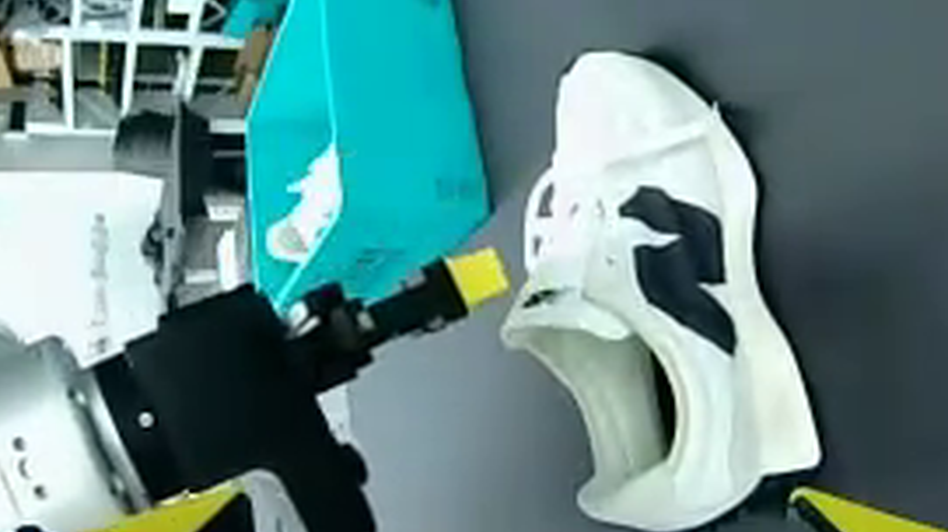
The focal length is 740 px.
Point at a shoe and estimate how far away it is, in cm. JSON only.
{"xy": [645, 309], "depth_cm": 35.6}
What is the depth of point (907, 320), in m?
0.316
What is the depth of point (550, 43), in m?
0.576
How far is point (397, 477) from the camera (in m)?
0.855
